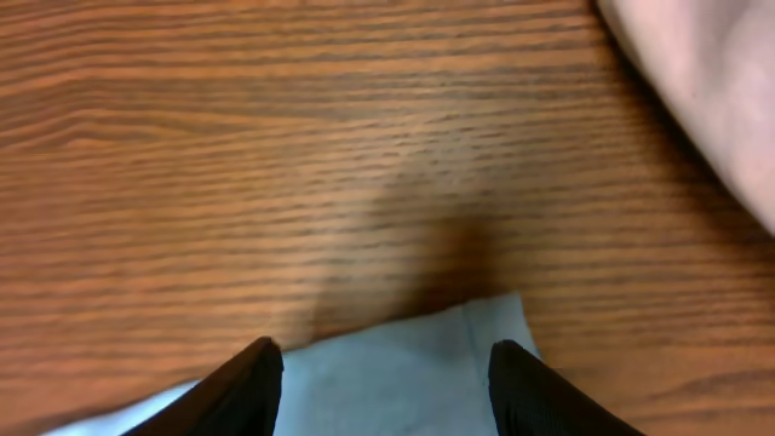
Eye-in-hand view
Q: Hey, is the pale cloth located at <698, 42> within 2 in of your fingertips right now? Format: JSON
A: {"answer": false}
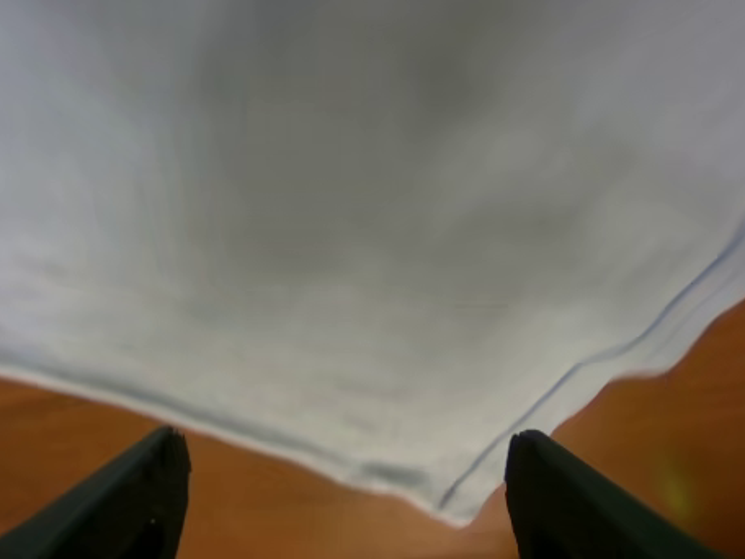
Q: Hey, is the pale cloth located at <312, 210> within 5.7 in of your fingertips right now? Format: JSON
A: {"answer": true}
